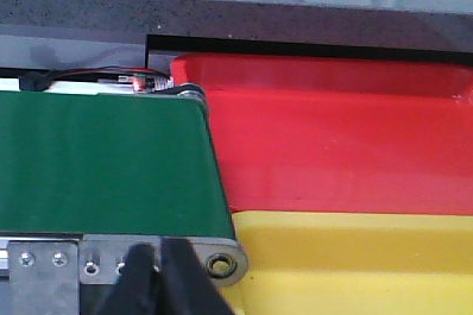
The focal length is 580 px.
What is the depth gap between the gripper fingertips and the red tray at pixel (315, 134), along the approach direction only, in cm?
39.3
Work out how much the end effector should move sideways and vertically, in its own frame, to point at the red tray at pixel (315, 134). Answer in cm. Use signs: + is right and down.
(14.4, 12.0)
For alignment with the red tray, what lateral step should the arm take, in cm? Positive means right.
14.4
